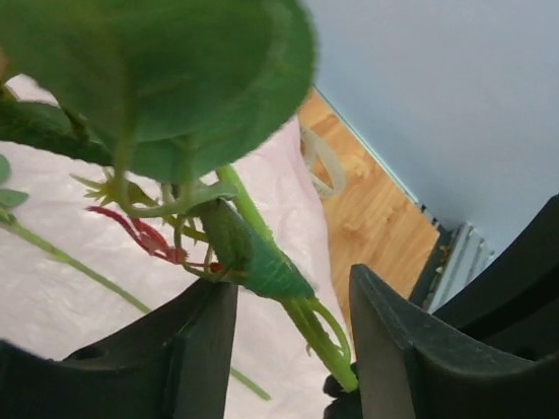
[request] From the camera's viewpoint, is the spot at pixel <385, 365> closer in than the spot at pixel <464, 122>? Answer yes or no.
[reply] yes
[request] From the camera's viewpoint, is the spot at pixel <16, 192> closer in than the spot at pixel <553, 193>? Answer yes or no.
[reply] yes
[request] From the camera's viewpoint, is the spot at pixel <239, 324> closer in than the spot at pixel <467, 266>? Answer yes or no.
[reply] yes
